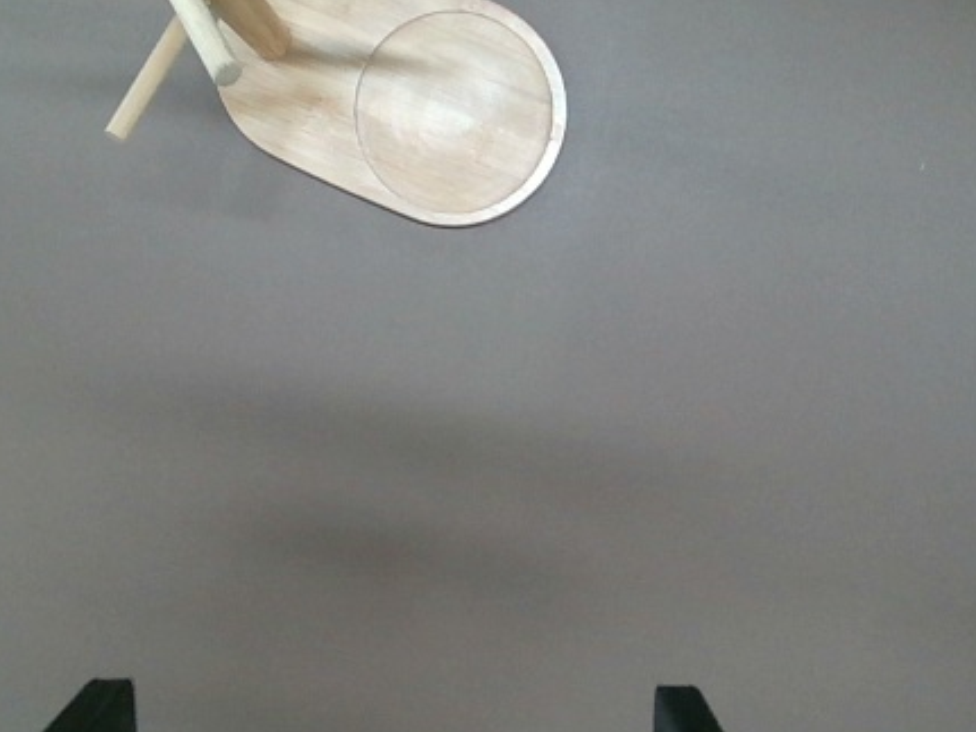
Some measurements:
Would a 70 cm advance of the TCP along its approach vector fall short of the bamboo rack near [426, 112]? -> no
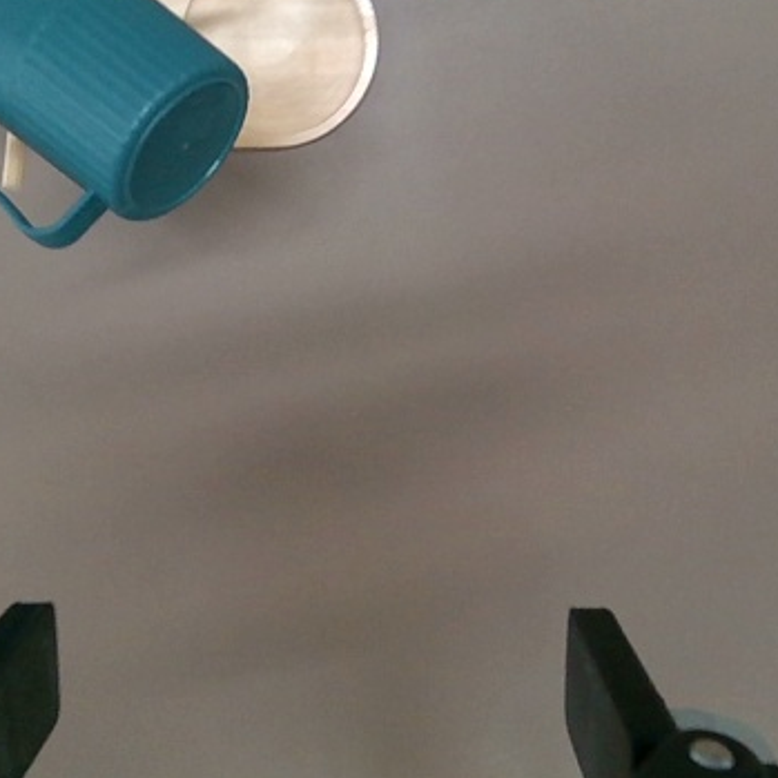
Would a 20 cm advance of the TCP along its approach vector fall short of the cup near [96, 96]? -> no
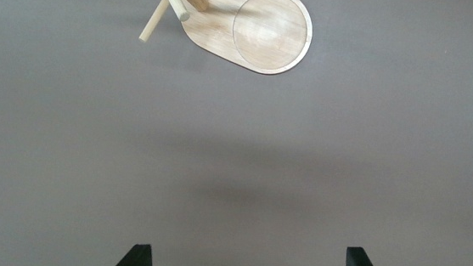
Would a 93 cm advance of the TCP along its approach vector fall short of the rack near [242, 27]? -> no
